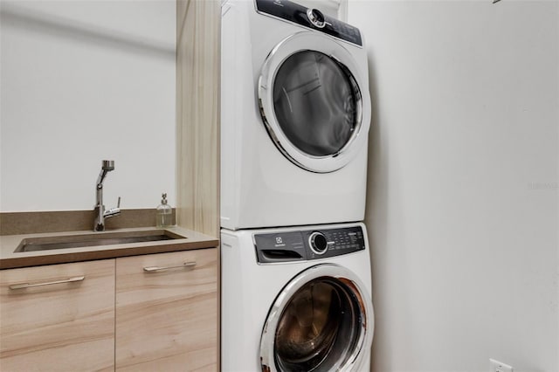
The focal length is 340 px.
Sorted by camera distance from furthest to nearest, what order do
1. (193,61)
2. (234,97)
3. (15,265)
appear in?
(193,61)
(234,97)
(15,265)

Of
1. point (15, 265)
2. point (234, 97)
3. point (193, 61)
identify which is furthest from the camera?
point (193, 61)

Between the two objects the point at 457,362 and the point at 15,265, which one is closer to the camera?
the point at 15,265

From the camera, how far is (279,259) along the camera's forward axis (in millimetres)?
1313

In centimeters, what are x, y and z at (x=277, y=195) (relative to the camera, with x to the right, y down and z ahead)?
(-1, 4, 134)

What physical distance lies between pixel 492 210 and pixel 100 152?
5.82 feet

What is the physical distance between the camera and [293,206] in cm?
139

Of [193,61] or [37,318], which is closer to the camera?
[37,318]

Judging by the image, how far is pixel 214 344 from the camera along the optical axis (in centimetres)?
134

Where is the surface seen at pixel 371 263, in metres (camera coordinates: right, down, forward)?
(0.46, 0.39, 1.70)

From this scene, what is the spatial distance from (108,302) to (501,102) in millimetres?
1511

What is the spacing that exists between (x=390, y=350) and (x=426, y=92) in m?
1.19

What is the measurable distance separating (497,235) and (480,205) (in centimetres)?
12

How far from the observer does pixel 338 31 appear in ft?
4.98

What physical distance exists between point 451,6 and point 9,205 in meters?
2.08

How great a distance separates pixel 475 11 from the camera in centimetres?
126

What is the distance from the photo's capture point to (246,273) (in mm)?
1250

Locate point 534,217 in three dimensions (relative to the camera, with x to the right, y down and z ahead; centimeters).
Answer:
(83, 10, 110)

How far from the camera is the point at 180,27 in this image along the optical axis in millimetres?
1858

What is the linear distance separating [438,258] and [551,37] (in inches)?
33.8

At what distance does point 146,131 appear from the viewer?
1.85 m

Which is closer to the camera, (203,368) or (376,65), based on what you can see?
(203,368)

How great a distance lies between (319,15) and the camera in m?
1.45
